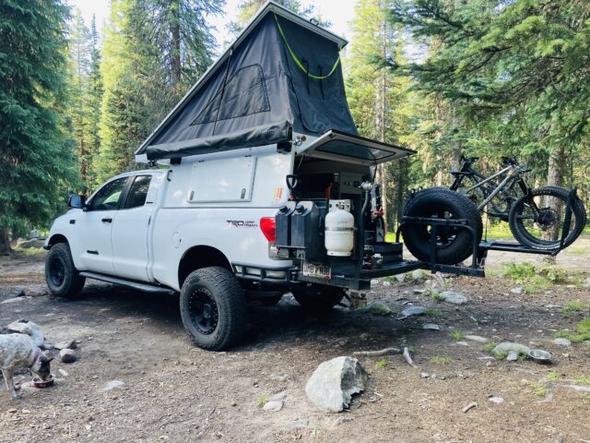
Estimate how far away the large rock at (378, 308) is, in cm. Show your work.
Edge pixels: (366, 308), (391, 312)
Real span ≈ 37.5 cm
Span in pixels = sqrt((391 - 366)^2 + (312 - 308)^2) = 25 px
Focal length ≈ 410 px
Depth = focal length * real span / span in pixels = 410 * 37.5 / 25 = 615.0 cm
